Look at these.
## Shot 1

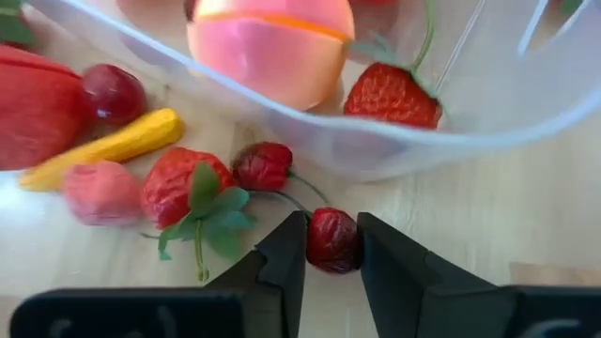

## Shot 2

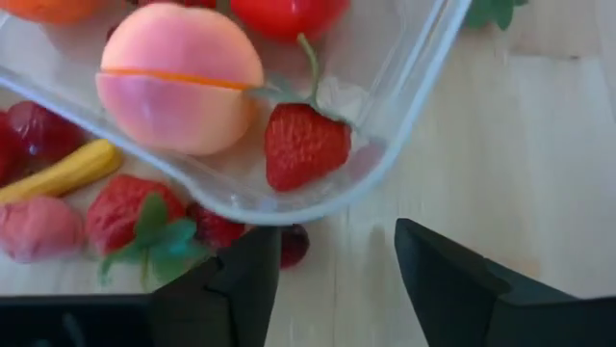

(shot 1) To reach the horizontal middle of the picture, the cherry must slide right.
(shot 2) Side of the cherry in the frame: left.
